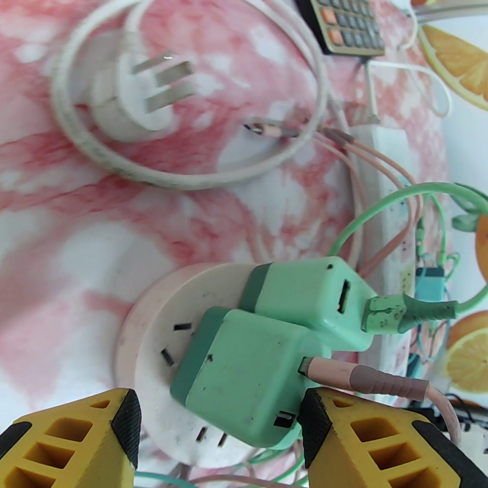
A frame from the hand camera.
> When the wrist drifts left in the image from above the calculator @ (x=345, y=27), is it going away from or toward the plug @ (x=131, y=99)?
toward
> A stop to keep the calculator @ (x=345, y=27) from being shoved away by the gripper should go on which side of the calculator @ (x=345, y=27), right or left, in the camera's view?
right
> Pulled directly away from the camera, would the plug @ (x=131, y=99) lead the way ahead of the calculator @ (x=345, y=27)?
no
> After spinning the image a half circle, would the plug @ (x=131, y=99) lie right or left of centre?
right
